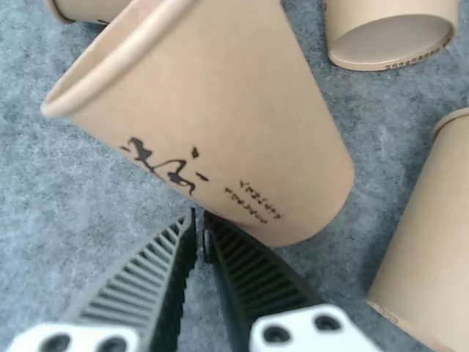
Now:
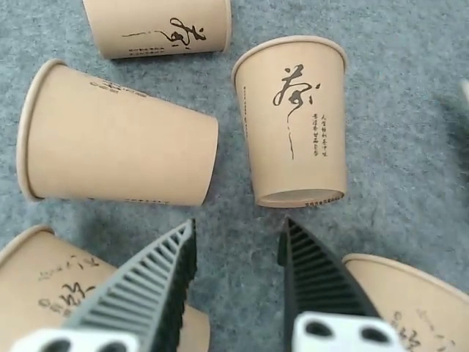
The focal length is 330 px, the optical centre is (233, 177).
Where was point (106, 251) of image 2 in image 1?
hidden
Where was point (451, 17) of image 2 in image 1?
out of view
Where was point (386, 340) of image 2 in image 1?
on the gripper
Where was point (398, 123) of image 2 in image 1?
out of view
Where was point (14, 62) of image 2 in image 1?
out of view
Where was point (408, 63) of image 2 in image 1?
out of view
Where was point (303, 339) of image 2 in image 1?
on the gripper
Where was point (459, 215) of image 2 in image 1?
out of view
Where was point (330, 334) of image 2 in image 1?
on the gripper
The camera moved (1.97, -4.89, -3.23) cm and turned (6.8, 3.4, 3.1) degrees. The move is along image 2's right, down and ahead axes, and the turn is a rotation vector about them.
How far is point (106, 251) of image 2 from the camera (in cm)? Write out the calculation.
Match in image 1: hidden, so can't triangulate
Depth by eye: about 18.1 cm
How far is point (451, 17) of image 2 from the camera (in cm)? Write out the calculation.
Match in image 1: out of view, so can't triangulate
Depth by eye: about 30.3 cm
